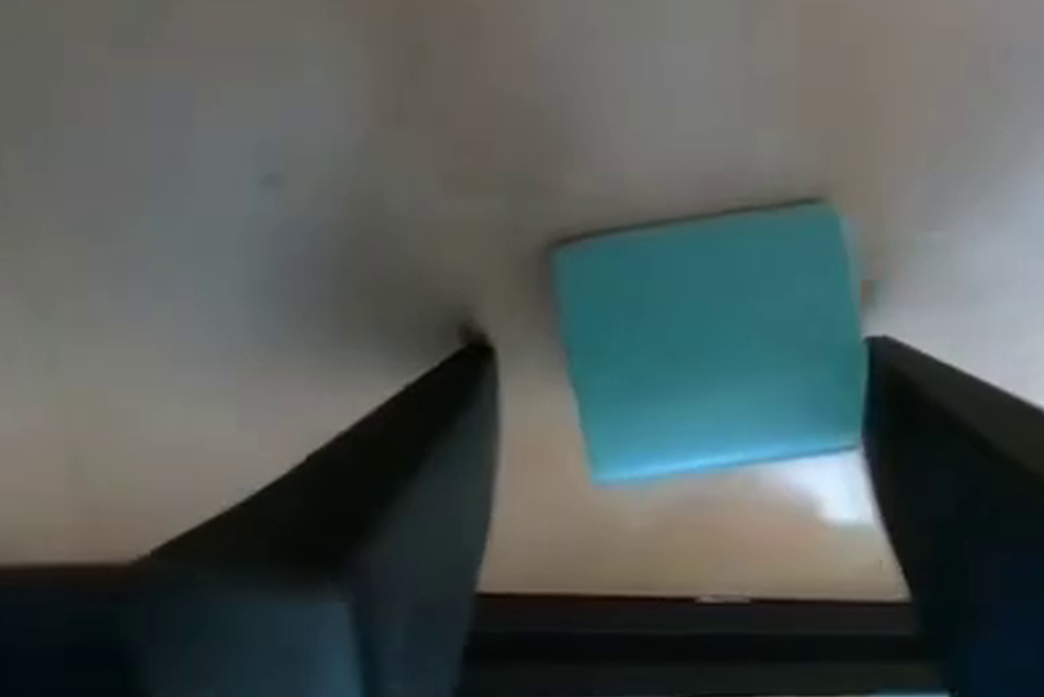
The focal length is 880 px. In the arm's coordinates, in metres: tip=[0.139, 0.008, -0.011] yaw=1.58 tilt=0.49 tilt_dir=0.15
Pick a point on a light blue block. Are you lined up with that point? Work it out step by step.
Light blue block: at (703, 340)
Spot straight below the gripper: (665, 362)
Error right in the picture: about 0.001 m
Error up in the picture: about 0.019 m
Picture right, in the arm's axes = (cos(yaw), sin(yaw)) = (cos(1.58), sin(1.58)) = (-0.009, 1.000)
Picture up, in the arm's axes = (-sin(yaw), cos(yaw)) = (-1.000, -0.009)
Move = error right * picture right + error up * picture up = 0.001 * (-0.009, 1.000) + 0.019 * (-1.000, -0.009) = (-0.019, 0.001) m
New position = tip + move = (0.139, 0.008) + (-0.019, 0.001) = (0.120, 0.009) m
Distance to move = sqrt((-0.019)^2 + 0.001^2) = 0.019 m
Lined up (within 0.02 m)? 0.019 < 0.02, so yes
